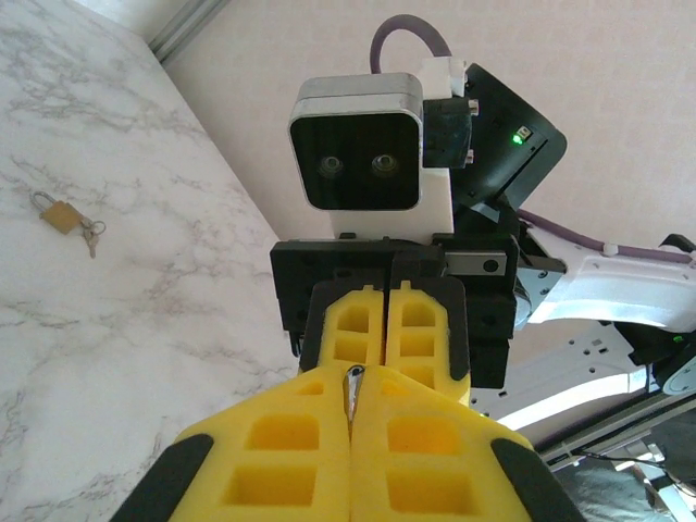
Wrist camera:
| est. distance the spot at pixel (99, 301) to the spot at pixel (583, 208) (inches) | 27.4 |
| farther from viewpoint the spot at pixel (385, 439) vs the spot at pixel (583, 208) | spot at pixel (583, 208) |
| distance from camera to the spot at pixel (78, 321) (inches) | 13.2 |
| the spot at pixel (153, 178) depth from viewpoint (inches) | 21.4 |
